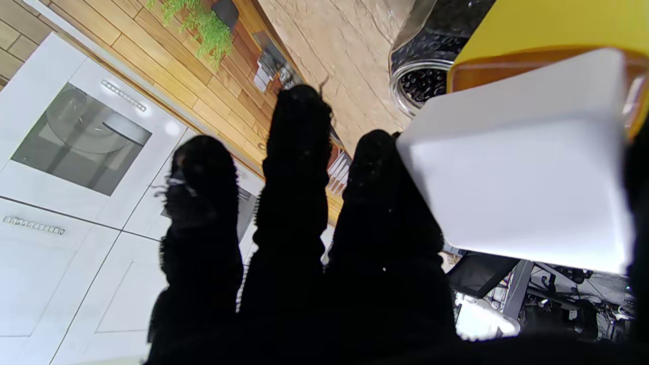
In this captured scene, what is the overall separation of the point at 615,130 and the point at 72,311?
2.026 feet

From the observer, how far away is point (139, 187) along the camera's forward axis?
0.471m

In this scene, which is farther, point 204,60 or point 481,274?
point 481,274

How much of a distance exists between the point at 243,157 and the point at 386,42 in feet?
1.320

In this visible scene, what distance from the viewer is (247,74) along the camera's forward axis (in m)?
0.619

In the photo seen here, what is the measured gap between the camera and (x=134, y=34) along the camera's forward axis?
42.4 cm

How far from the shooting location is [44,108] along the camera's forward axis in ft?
1.171

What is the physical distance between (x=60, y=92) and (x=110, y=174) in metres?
0.129

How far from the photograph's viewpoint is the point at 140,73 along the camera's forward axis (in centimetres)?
44.0

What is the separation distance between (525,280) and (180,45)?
255.0 centimetres

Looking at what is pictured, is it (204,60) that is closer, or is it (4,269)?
(4,269)

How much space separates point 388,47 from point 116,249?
541 millimetres

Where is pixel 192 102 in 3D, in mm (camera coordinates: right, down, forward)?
(-249, -149, 523)

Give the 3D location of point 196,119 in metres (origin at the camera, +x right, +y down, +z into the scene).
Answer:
(-0.247, -0.120, 0.535)

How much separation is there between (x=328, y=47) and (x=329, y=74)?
63mm

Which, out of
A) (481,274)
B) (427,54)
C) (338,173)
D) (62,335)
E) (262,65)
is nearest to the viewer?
(427,54)

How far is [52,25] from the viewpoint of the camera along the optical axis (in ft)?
1.140

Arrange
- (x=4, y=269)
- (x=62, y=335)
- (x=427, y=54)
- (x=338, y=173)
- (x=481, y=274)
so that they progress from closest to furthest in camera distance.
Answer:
(x=427, y=54) → (x=4, y=269) → (x=62, y=335) → (x=338, y=173) → (x=481, y=274)

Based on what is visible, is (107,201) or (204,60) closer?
(107,201)

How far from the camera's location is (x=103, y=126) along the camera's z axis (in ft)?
1.355

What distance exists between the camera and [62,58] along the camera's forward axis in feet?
1.187

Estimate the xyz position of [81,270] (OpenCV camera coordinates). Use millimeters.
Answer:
(-375, 139, 422)

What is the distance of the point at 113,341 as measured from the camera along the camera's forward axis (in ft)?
1.567
